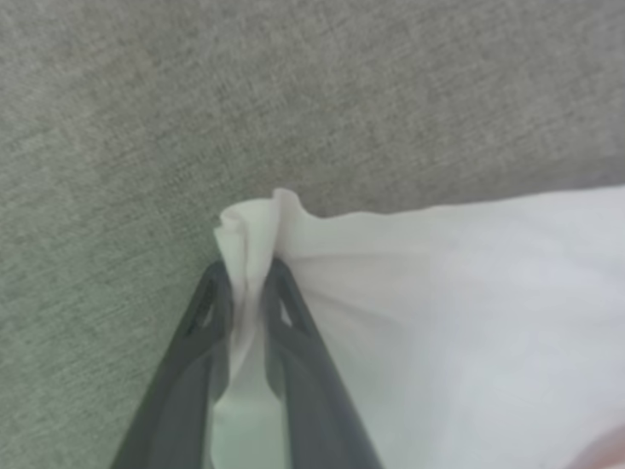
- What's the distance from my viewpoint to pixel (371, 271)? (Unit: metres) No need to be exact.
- 0.10 metres
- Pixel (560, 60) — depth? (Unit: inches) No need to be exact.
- 4 inches
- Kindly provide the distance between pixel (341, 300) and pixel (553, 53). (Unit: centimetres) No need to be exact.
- 7 centimetres
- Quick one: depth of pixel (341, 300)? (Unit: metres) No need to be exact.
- 0.10 metres
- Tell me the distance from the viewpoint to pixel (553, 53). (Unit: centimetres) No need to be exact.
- 10 centimetres
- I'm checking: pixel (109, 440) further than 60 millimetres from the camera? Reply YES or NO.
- YES
